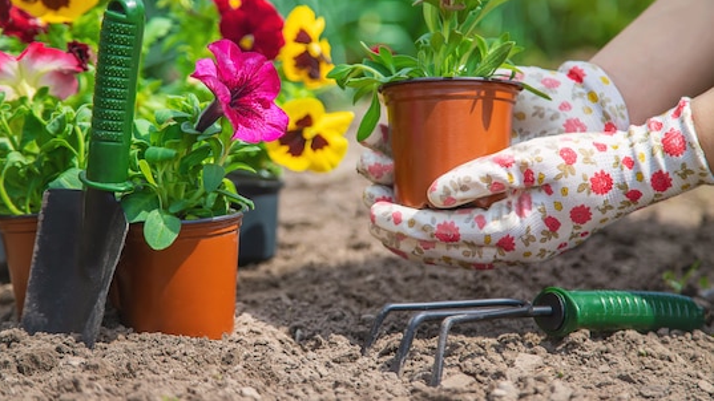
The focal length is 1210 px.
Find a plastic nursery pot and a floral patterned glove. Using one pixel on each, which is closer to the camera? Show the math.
Plastic nursery pot: at (444, 129), depth ≈ 82.8 cm
Floral patterned glove: at (531, 114), depth ≈ 91.4 cm
Comparison: 82.8 < 91.4
Closer to the camera: plastic nursery pot
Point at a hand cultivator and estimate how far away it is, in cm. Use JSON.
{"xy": [548, 316], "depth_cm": 82.5}
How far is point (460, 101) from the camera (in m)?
0.82
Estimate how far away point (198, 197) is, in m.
0.82
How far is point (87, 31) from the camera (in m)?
0.97
